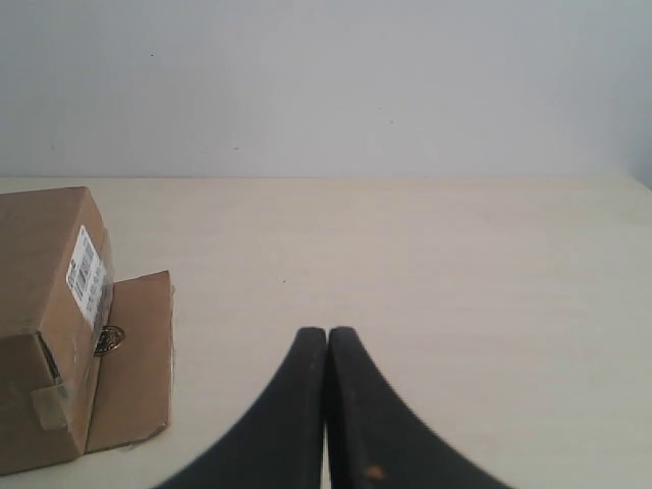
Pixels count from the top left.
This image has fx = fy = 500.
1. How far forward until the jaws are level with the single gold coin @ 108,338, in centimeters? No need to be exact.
~24 cm.
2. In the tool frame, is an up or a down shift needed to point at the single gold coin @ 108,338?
Down.
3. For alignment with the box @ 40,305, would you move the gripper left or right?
Left.
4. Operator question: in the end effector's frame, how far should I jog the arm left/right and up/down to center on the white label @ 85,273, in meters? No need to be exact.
0.16 m left, 0.08 m down.
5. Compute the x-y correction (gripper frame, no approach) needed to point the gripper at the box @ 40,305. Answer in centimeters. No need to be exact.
16 cm left, 7 cm down.
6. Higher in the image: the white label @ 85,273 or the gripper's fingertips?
The white label @ 85,273.
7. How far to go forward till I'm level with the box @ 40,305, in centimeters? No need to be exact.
~15 cm.
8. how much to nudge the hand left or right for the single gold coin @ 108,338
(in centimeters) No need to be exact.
17 cm left.
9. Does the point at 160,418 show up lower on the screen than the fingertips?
Yes.
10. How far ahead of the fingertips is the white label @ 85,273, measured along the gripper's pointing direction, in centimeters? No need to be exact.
~22 cm.
